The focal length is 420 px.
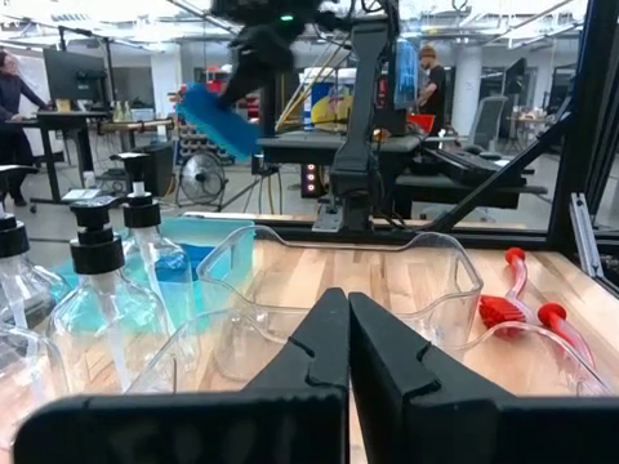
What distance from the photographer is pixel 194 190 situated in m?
4.01

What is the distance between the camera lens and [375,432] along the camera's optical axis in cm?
7.7

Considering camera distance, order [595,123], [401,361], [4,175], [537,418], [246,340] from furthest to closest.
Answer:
1. [595,123]
2. [246,340]
3. [4,175]
4. [401,361]
5. [537,418]

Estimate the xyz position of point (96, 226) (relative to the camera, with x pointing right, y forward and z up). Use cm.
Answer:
(-14.2, 27.8, 0.4)

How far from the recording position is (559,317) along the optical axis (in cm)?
53.2

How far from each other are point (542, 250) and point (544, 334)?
360 mm

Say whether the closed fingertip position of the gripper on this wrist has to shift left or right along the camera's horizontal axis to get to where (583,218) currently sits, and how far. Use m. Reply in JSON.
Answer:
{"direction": "right", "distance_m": 0.479}

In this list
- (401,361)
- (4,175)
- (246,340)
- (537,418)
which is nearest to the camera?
(537,418)

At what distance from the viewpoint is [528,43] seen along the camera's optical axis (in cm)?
423.9

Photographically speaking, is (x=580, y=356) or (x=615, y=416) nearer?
(x=615, y=416)

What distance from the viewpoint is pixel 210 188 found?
159.79 inches

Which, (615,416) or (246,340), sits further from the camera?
(246,340)

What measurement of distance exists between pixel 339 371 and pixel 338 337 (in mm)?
13

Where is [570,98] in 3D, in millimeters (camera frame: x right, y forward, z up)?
(425, 671, 217)

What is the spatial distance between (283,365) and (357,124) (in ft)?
2.32

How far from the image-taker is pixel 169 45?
455.9cm

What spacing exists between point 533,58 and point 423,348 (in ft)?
16.76

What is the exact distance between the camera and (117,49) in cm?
455.6

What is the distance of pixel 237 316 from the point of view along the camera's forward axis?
1.542 ft

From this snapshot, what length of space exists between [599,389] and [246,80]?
1.668ft

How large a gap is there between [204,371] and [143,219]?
0.492 feet

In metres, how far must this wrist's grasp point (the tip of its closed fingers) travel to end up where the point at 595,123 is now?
0.74

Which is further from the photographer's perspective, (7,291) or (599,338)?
(599,338)

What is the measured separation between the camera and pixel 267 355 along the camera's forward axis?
402 mm

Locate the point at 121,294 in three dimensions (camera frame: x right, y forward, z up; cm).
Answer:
(-13.6, 30.2, -4.5)

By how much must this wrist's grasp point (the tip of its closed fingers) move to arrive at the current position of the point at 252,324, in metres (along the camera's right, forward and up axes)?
(-0.074, 0.345, -0.080)

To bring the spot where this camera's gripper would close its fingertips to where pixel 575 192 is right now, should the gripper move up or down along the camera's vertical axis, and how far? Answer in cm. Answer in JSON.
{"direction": "up", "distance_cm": 8.8}
